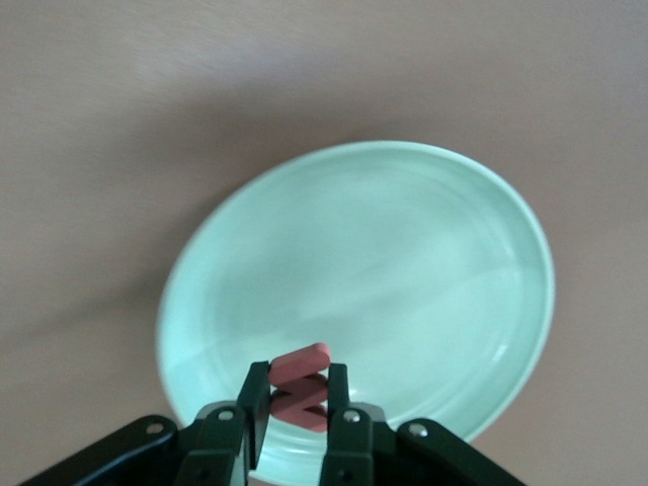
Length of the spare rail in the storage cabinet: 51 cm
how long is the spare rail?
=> 51 cm
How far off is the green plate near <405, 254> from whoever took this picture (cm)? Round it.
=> 20 centimeters
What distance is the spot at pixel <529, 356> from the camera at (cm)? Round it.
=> 22 centimeters
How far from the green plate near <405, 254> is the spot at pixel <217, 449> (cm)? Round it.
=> 13 centimeters
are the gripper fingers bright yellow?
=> No, they're black.
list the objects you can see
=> plate, reddish-pink zigzag-shaped piece, black gripper
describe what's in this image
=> A black gripper holds a small reddish-pink zigzag-shaped piece over a pale mint plate on a plain beige-brown surface.
